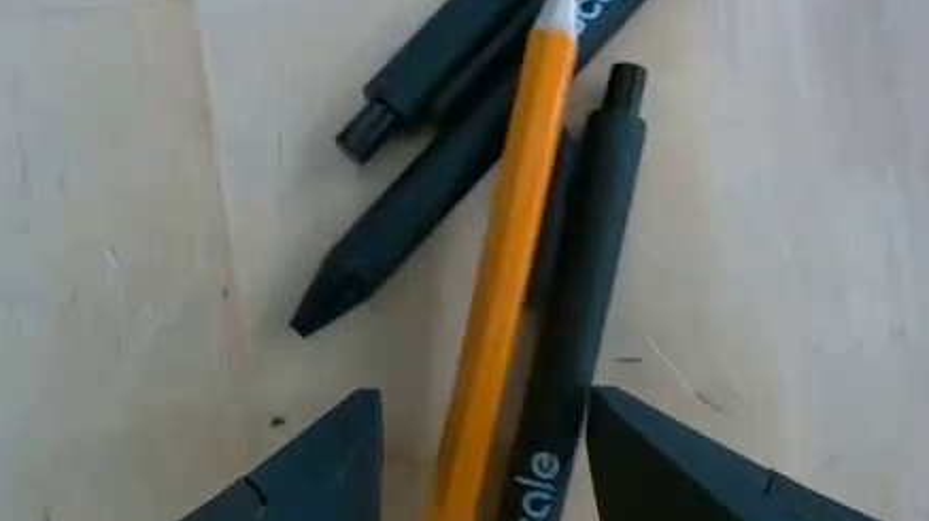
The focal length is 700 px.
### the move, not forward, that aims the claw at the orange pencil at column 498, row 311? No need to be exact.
Left: 0.00m, then up: 0.02m.

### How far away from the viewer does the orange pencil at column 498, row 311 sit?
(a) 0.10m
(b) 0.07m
a

